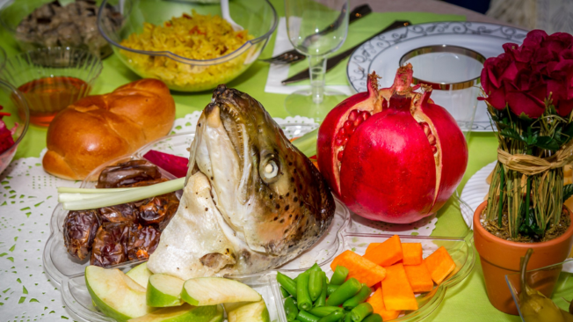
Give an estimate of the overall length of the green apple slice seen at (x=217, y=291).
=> 55 mm
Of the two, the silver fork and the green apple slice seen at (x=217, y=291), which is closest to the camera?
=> the green apple slice
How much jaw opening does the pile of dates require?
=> 97 mm
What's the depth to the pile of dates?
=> 657 mm
